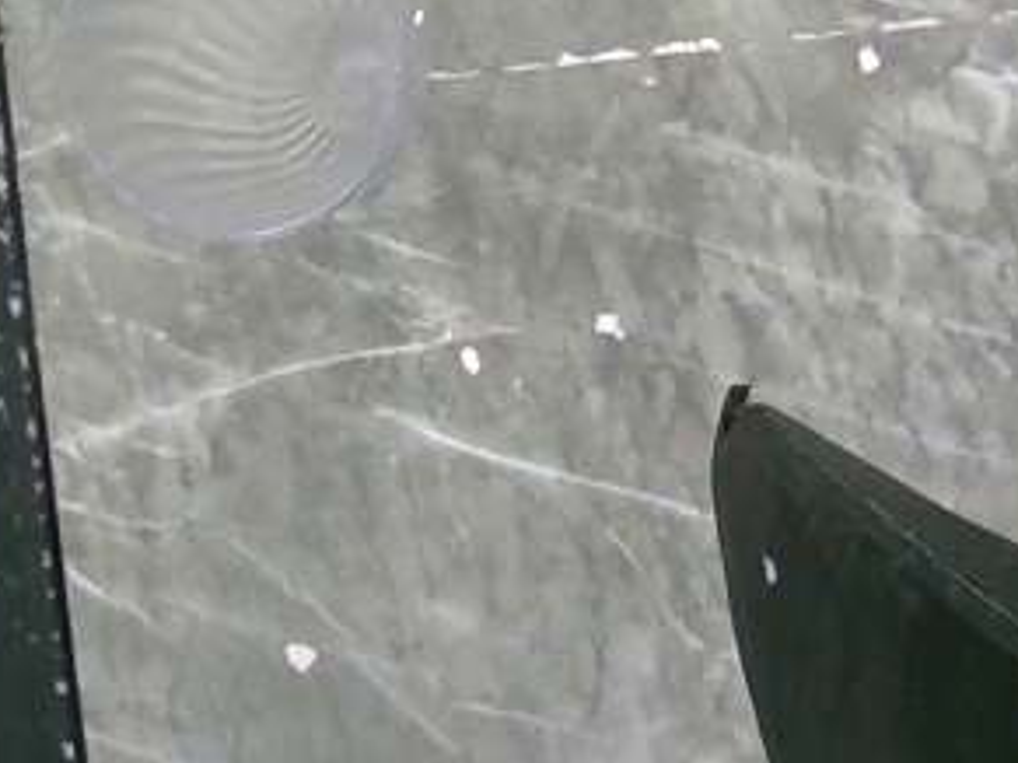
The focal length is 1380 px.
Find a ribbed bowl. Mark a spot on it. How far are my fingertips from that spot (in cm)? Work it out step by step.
Where the fingertips would meet: pixel (316, 426), depth: about 14.9 cm
Ribbed bowl: pixel (243, 68), depth: about 20.7 cm
Ahead = object depth - fingertip depth = 20.7 - 14.9 = 5.8 cm
Right of the fingertips: about -1.3 cm
Down from the fingertips: about -4.6 cm
Distance = sqrt(ahead^2 + right^2 + down^2) = sqrt(5.8^2 + (-1.3)^2 + (-4.6)^2) = 7.5 cm
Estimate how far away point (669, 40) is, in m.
0.397
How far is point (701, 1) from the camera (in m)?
0.395
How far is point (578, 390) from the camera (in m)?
0.407
